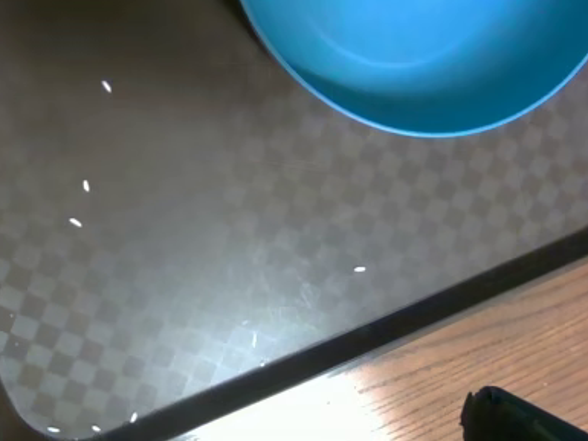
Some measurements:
Which direction, right or left, would a robot push the blue plate at x=434, y=49 to get it to the brown tray at x=147, y=299?
=> left
Can you tell me whether the gripper should move up or down in the image to get closer to the blue plate at x=434, y=49?
=> up
